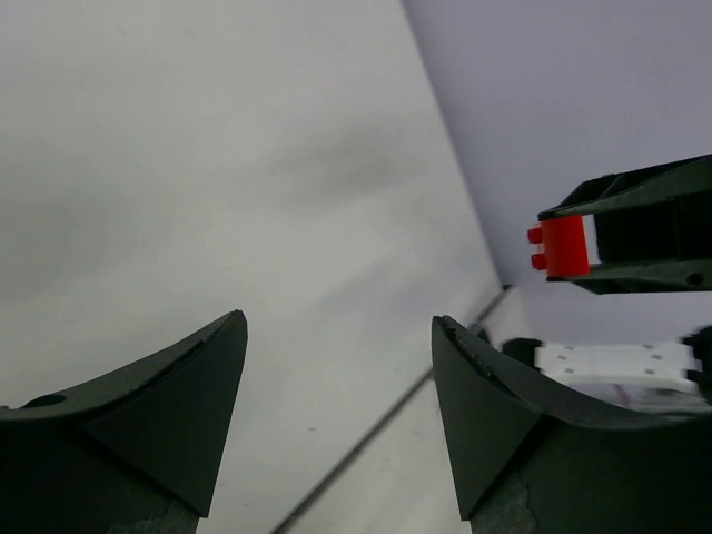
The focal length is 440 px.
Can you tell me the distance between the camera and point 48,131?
38.6cm

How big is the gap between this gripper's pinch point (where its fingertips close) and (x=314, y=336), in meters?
0.41

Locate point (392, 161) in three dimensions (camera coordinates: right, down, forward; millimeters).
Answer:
(64, -183, 737)

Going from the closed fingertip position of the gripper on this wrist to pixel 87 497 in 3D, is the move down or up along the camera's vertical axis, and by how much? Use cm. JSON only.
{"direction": "down", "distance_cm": 1.7}

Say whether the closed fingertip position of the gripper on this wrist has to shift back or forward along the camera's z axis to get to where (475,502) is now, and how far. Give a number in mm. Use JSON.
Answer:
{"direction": "back", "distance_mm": 54}

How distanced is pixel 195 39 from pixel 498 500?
0.57 m

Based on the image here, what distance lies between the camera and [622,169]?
78.0 centimetres

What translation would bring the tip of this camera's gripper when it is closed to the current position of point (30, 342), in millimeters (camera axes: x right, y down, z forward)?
(-258, 41, 202)

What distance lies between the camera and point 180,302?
44.4 centimetres

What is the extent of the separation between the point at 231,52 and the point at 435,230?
440 mm

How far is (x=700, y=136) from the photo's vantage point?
0.70m

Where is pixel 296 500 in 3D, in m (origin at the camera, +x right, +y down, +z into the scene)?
(-0.067, 0.265, 0.497)

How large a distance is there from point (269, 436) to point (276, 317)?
5.30 inches

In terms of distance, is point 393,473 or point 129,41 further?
point 393,473

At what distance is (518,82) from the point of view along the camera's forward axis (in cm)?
83.2

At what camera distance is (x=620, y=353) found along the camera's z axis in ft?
1.99

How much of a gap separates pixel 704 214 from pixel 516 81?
0.67m

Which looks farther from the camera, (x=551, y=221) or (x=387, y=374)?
(x=387, y=374)

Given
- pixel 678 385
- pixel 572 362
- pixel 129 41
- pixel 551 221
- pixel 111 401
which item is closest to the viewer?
pixel 111 401

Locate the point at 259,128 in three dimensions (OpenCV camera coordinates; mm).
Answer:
(-120, -180, 552)

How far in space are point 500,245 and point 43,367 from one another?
865mm

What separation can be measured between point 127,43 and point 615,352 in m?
0.72

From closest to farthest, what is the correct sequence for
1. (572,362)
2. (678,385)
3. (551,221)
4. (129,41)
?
(551,221) < (129,41) < (678,385) < (572,362)

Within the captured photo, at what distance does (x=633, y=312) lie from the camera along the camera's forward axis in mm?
856

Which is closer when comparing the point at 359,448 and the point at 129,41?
the point at 129,41

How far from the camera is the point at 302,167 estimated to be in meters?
0.59

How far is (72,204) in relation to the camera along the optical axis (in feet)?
1.28
